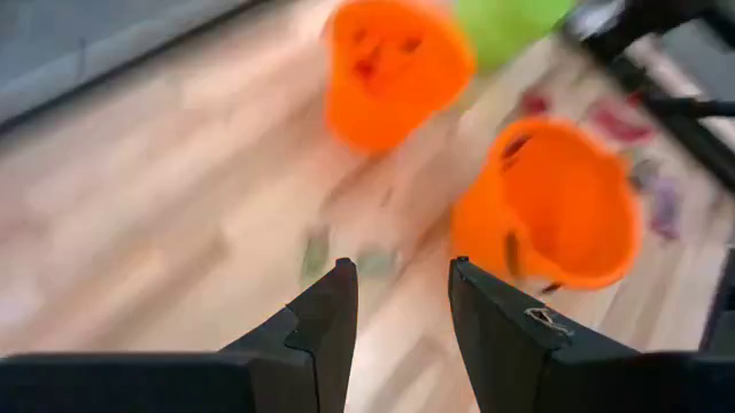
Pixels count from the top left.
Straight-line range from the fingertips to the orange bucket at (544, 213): 37.4 cm.
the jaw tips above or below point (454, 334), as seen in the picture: Above.
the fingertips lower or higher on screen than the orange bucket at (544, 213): Lower.
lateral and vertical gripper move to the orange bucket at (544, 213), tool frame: Right: 19.1 cm and down: 9.6 cm.
